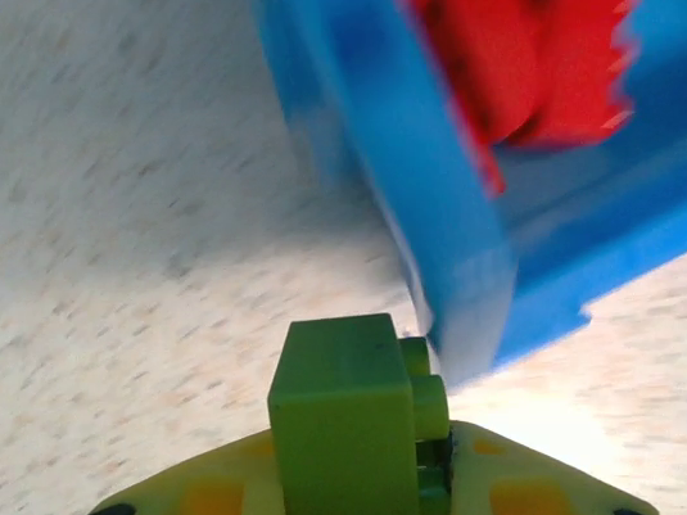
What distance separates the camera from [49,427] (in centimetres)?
16.7

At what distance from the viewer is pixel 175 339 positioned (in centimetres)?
16.8

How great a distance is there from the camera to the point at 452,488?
6.6 centimetres

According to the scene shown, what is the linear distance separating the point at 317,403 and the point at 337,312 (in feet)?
0.35

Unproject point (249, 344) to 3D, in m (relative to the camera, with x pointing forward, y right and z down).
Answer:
(0.169, -0.031, 0.029)

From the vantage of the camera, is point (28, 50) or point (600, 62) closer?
point (600, 62)

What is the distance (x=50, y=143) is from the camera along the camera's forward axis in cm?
16.1

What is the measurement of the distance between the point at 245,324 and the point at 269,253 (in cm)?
2.5

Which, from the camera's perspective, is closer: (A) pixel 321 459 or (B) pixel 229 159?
(A) pixel 321 459

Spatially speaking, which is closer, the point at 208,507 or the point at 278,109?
the point at 208,507

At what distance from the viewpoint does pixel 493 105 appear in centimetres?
13.0

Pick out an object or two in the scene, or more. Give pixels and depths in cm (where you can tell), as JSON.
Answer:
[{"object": "yellow-green lego", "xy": [346, 450], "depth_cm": 6.3}, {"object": "blue tray", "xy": [391, 168]}]

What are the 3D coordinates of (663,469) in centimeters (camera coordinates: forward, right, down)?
(18.1, 12.2, 8.1)

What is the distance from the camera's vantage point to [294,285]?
0.17 m

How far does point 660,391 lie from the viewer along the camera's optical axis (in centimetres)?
17.9

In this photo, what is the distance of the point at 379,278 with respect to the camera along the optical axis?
0.17m

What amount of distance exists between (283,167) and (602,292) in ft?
0.34

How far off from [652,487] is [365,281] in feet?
0.45
